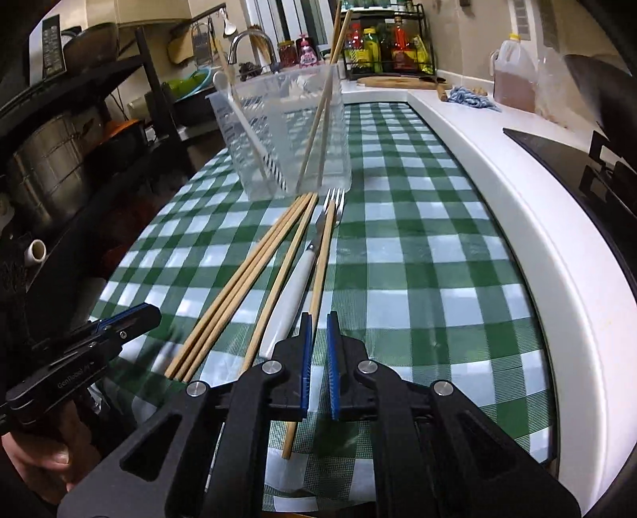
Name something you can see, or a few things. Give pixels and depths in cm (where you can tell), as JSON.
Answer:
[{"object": "fork", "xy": [299, 279], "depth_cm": 19.2}, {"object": "jug", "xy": [513, 75]}, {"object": "blue rag", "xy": [469, 98], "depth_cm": 38.2}, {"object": "white spoon", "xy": [223, 81], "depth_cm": 22.0}]

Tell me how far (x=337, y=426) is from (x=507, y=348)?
0.416 feet

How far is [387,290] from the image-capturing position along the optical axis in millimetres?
180

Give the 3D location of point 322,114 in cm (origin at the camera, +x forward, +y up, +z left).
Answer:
(22.1, 15.1, -0.5)

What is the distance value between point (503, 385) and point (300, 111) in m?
0.295

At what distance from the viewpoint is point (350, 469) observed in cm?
9.9

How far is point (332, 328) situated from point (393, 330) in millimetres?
70

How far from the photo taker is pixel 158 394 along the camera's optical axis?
14.1 cm

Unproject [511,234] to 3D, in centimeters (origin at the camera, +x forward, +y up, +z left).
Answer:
(16.2, 2.3, -16.6)

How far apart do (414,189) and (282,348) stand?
24.8cm

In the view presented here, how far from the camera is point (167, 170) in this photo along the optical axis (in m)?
0.809

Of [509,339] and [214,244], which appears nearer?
[509,339]

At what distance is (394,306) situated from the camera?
0.558 ft

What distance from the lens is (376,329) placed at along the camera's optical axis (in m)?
0.161

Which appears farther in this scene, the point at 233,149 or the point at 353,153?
the point at 353,153

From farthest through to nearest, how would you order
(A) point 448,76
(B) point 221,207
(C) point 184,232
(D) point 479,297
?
(A) point 448,76
(B) point 221,207
(C) point 184,232
(D) point 479,297

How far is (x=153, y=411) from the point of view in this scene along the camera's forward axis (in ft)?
0.423

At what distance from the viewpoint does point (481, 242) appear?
0.192 m
